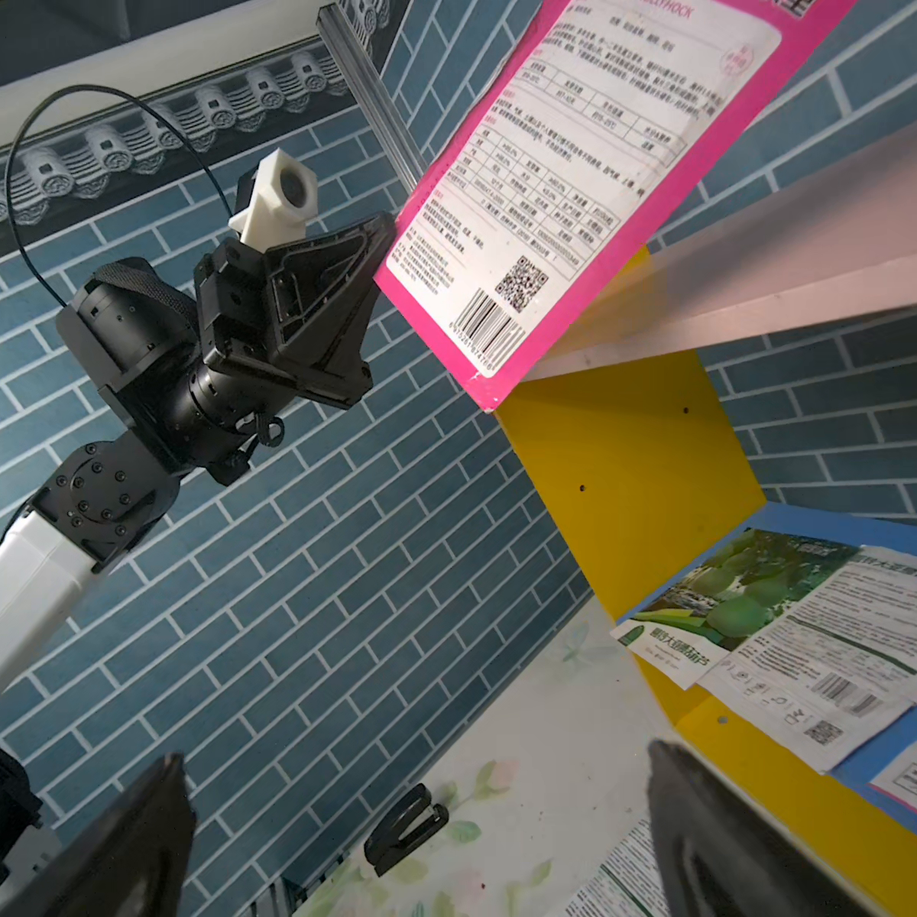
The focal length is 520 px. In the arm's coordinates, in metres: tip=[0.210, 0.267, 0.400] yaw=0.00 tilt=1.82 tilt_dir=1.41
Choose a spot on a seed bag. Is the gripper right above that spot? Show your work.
Seed bag: at (577, 183)
Spot straight below the gripper: below the image
Error right in the image ≈ 0.127 m
Error up in the image ≈ 0.131 m
Image right, in the arm's axes = (cos(yaw), sin(yaw)) = (cos(0.00), sin(0.00)) = (1.000, 0.000)
Image up, in the arm's axes = (-sin(yaw), cos(yaw)) = (0.000, 1.000)
Move = error right × image right + error up × image up = 0.127 × (1.000, 0.000) + 0.131 × (0.000, 1.000) = (0.127, 0.131) m
New position = tip + move = (0.210, 0.267) + (0.127, 0.131) = (0.337, 0.398) m
Distance to move = √(0.127² + 0.131²) = 0.182 m
Lined up (within 0.02 m)? 0.182 ≥ 0.02, so no
